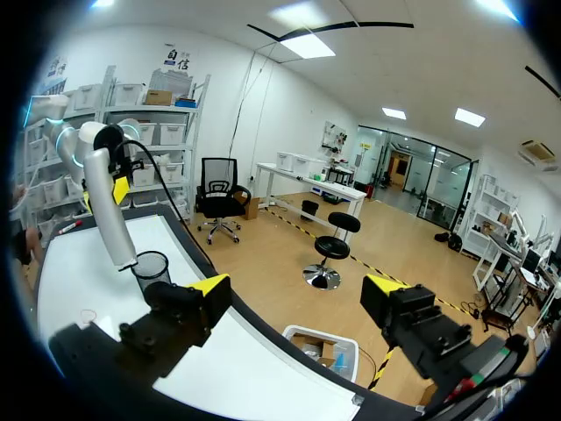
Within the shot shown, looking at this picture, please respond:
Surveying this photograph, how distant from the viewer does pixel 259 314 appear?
3.834 feet

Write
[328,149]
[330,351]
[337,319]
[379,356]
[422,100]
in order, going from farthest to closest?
[328,149] → [422,100] → [337,319] → [379,356] → [330,351]

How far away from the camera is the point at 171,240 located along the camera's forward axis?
19.88 inches

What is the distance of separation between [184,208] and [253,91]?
2077 millimetres

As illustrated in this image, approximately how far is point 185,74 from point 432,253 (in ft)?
15.491

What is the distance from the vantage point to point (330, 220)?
5.462ft

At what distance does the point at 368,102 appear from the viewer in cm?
377.5

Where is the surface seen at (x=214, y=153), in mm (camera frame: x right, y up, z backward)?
(-1150, 825, -2428)

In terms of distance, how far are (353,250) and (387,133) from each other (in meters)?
4.580

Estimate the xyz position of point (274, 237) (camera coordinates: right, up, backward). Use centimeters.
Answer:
(-23.1, -33.3, -228.6)

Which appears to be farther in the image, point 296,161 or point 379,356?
point 296,161

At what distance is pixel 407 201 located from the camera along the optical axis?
16.582 feet

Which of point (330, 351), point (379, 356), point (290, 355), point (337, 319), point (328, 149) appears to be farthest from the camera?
point (328, 149)

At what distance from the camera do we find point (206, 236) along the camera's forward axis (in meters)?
1.976

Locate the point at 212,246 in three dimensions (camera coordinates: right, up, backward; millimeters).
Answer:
(-873, -383, -1837)

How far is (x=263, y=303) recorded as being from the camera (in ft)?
4.198

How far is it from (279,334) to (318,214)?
3085 mm

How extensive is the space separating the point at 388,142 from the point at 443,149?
6.354ft

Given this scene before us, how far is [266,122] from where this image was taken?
9.544 feet

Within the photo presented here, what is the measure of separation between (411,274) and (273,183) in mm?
2894

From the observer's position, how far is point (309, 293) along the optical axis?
4.823 ft

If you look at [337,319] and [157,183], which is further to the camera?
[157,183]

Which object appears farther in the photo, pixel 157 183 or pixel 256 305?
pixel 157 183
